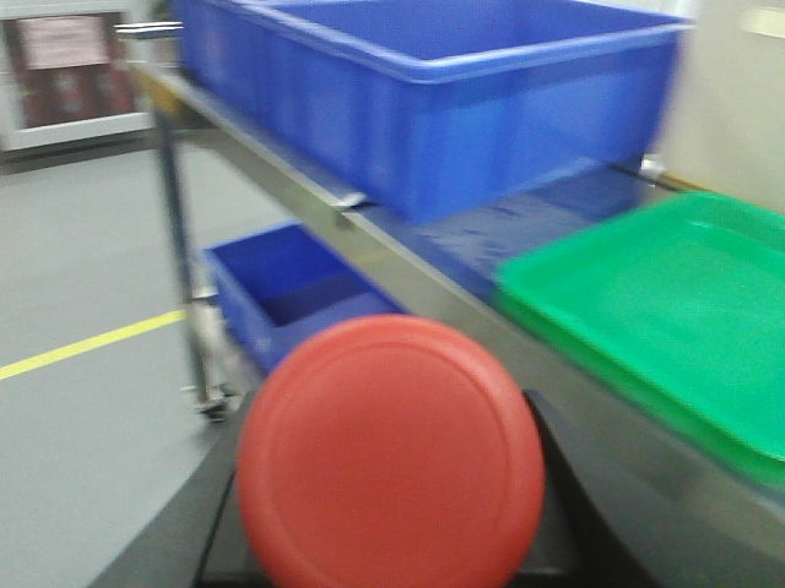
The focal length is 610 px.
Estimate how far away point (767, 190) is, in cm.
66.6
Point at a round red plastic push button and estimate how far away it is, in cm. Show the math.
Pixel: (390, 456)
Opposite edges: (239, 451), (540, 451)
Size in pixels = 540 - 239 = 301 px
Real size ≈ 4.0 cm
Depth = focal length * real size / size in pixels = 610 * 4.0 / 301 = 8.1 cm
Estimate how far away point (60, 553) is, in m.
1.24
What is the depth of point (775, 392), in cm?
42.7
